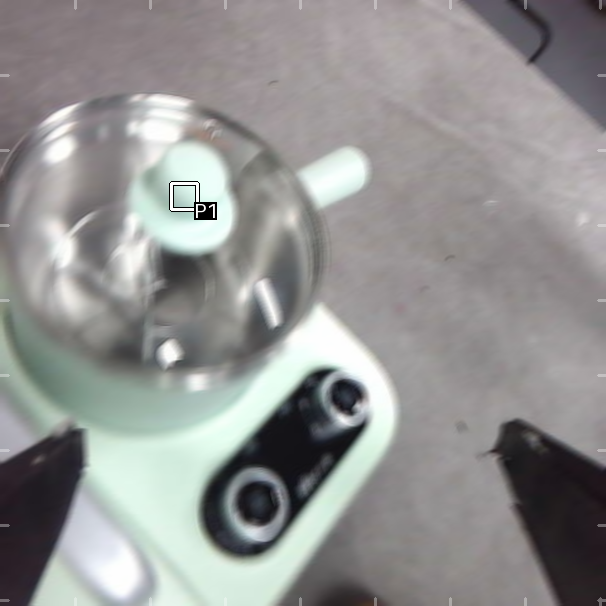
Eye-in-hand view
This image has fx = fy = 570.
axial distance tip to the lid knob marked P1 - 6 inches
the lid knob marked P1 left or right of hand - left
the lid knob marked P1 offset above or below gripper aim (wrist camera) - 1 inch up
